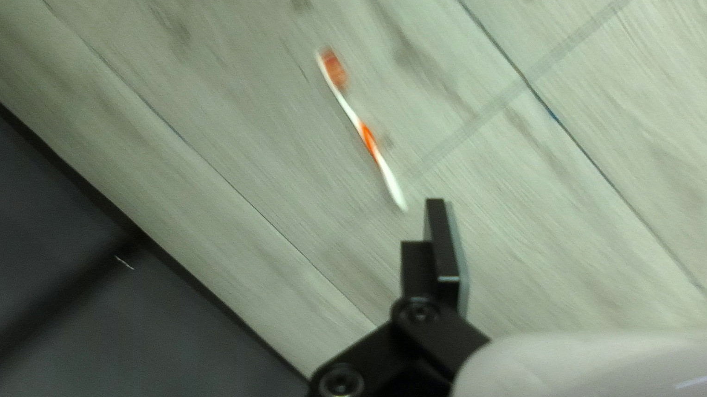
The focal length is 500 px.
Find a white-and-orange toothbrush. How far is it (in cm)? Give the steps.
Location: (329, 64)
Edges: (322, 50), (403, 211)
Size in pixels = √((403 − 322)² + (211 − 50)²) = 180 px
Physical size ≈ 16.8 cm
Distance = focal length × physical size ÷ size in pixels = 500 × 16.8 ÷ 180 = 46.7 cm
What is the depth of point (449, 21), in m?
0.40
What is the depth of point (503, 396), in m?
0.07
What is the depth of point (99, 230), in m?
0.71
